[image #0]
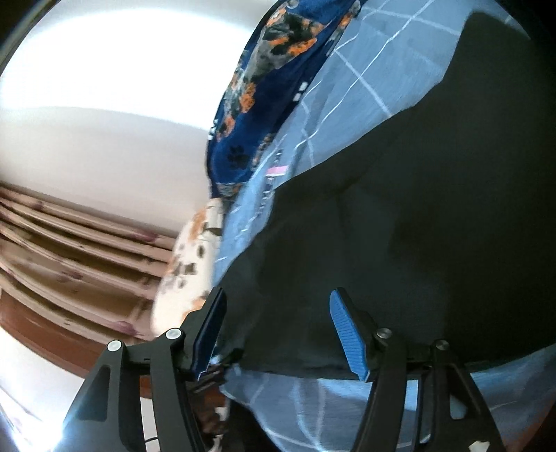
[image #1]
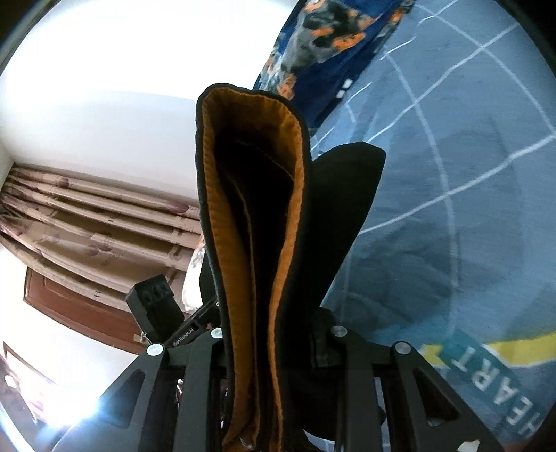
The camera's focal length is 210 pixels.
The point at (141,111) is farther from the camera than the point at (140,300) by thirty-eight centimetres.
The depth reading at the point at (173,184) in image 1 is one hundred nine centimetres.
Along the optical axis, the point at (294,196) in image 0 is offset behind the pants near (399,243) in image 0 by fourteen centimetres.
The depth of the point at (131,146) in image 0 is sixty-eight centimetres.
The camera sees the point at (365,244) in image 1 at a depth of twenty-two centimetres.
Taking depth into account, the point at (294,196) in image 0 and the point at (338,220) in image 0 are nine centimetres apart.
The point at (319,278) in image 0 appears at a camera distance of nineteen centimetres.
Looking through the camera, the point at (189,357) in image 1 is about six centimetres away.
